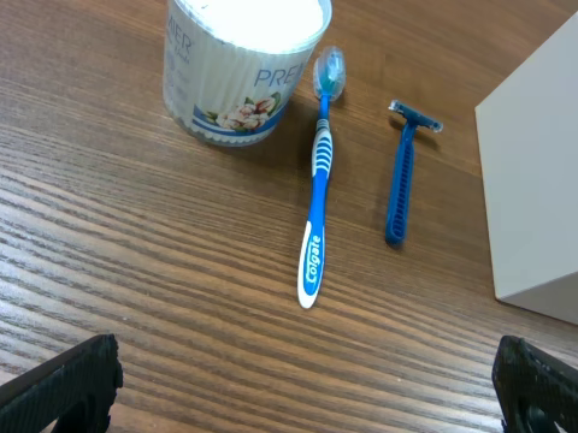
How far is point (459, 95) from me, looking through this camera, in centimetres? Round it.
35
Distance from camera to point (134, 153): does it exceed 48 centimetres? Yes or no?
no
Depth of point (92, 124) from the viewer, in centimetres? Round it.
22
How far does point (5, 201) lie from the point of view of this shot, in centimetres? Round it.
18
